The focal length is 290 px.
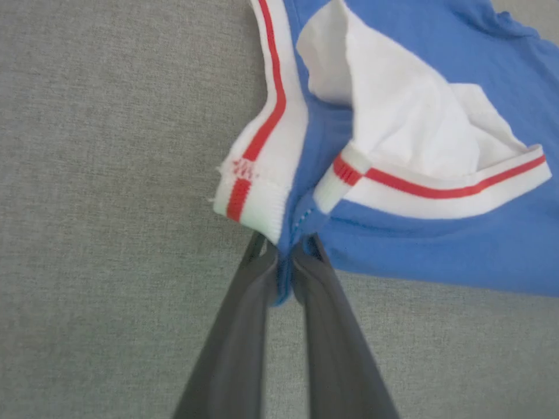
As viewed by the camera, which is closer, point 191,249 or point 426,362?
point 191,249

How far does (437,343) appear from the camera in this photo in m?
0.193

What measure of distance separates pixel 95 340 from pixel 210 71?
15.6 cm

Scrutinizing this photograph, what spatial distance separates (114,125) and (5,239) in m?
0.075

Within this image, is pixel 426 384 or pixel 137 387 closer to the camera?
pixel 137 387

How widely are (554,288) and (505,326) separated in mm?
57

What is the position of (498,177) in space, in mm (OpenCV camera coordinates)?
(148, -22, 190)

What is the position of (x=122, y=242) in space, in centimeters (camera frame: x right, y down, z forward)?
(-7.9, 1.7, 14.1)

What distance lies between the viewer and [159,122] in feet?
0.494

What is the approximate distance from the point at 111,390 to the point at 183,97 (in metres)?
0.157

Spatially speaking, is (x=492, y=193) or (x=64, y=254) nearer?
(x=64, y=254)

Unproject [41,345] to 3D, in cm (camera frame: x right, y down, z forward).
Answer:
(-11.3, 6.5, 13.0)

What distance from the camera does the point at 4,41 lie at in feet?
0.441

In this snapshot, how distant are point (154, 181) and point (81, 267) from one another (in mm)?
55

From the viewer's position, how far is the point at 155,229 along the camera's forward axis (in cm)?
14.6

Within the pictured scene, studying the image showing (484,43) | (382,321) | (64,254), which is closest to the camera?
(64,254)

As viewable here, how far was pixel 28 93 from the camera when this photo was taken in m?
0.135

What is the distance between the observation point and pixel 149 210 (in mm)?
145

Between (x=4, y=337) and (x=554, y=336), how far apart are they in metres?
0.374

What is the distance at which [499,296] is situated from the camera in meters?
0.211

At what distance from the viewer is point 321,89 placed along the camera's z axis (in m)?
0.144

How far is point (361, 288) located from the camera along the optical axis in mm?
176

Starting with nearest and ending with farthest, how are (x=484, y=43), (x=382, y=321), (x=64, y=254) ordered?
(x=64, y=254) < (x=382, y=321) < (x=484, y=43)
